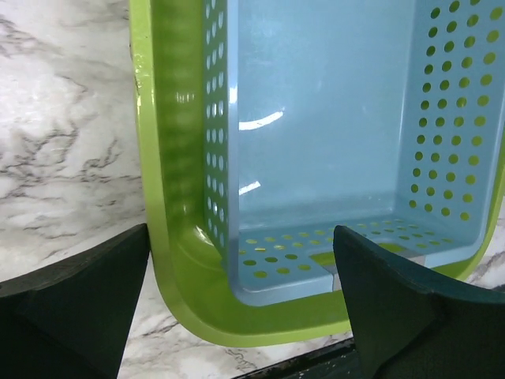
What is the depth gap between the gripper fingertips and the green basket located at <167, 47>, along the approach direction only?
12.0 cm

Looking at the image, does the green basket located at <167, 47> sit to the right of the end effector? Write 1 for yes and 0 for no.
0

